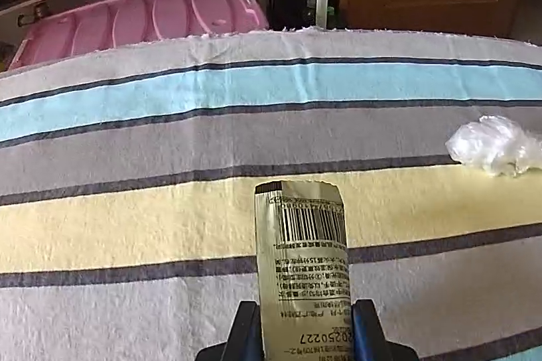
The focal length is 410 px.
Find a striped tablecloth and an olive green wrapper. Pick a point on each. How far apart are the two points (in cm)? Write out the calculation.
Striped tablecloth: at (48, 234), depth ≈ 16.3 cm
Olive green wrapper: at (304, 267), depth ≈ 11.9 cm
Gap in the image plane ≈ 12.1 cm
Depth gap = 16.3 - 11.9 = 4.4 cm
Distance = √(gap in the image plane² + depth gap²) = √(12.1² + 4.4²) = 12.9 cm
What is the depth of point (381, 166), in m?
0.200
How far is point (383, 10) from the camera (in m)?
1.071
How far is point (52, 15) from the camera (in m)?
0.793
